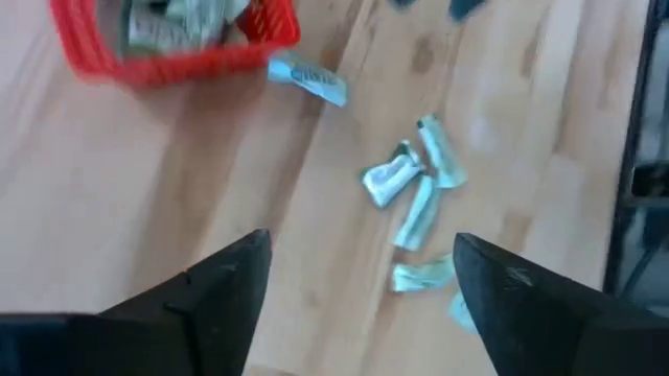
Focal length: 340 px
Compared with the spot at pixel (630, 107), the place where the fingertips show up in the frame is lower.
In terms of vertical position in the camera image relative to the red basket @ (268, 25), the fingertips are further down.
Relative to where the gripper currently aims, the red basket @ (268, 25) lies 0.054 meters to the left and 0.081 meters up.
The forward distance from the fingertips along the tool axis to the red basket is 0.138 meters.
